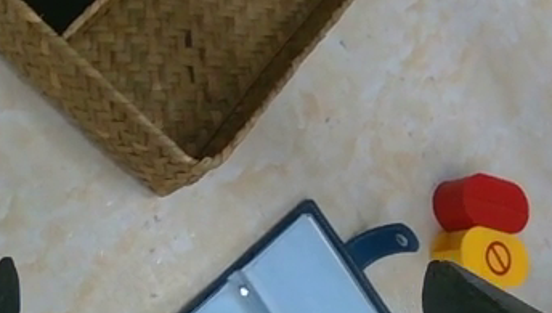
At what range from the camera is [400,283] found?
0.487 m

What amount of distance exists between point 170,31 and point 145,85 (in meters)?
0.041

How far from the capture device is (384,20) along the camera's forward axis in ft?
1.741

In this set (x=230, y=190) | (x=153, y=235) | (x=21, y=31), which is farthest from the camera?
(x=230, y=190)

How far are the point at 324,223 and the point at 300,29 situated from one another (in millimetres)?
131

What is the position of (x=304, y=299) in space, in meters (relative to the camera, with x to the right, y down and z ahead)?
(0.016, 0.090, 0.434)

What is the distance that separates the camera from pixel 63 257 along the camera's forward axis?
371 mm

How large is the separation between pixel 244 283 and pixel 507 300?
30.8 centimetres

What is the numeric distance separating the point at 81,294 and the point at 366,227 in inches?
8.02

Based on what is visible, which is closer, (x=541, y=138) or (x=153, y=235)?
(x=153, y=235)

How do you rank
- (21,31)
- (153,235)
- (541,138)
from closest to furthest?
1. (21,31)
2. (153,235)
3. (541,138)

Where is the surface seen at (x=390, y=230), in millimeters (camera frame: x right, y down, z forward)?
(73, 48, 455)

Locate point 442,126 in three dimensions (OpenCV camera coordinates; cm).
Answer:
(12.4, -2.2, 53.8)

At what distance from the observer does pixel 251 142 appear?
44.9 centimetres

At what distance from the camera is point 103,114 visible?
1.178ft

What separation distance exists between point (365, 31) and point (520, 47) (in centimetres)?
16.3

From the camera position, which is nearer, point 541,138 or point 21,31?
point 21,31

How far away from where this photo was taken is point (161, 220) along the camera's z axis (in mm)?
406

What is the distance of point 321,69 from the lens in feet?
1.609

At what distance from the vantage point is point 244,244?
43.1 cm

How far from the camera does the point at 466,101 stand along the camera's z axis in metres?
0.557

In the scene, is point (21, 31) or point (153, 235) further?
point (153, 235)

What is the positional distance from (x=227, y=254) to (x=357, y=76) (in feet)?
0.549
